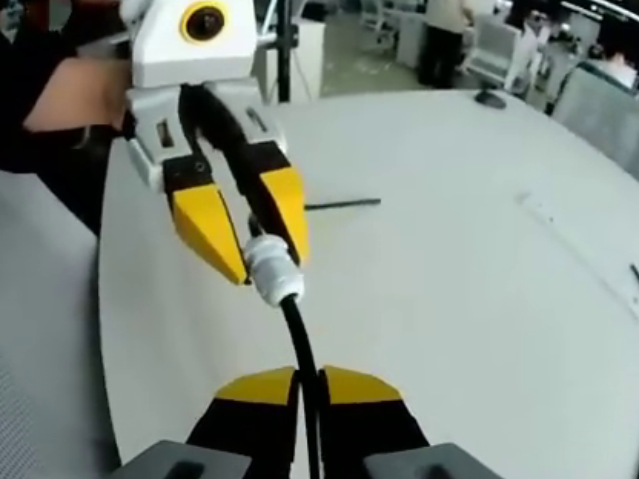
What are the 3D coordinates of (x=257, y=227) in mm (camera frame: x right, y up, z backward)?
(-32, 6, -165)

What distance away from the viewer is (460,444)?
0.666 feet

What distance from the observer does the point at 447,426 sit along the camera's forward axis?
0.216 meters

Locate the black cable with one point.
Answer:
[301,346]

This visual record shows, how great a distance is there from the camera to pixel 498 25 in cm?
197.0

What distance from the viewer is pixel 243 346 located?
0.855 ft

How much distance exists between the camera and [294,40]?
0.677m

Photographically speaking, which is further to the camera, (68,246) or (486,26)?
(486,26)

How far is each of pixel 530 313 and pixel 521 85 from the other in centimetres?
303.9

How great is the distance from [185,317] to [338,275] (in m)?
0.154

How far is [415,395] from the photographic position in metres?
0.237

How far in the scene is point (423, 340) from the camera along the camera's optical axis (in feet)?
0.902

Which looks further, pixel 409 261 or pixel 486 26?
pixel 486 26

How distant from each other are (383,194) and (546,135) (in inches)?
24.19

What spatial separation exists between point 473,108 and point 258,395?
871 millimetres

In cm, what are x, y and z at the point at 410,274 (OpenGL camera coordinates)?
(9.6, -3.7, -33.1)

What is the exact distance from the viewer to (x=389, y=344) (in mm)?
271

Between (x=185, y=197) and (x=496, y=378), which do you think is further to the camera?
(x=496, y=378)
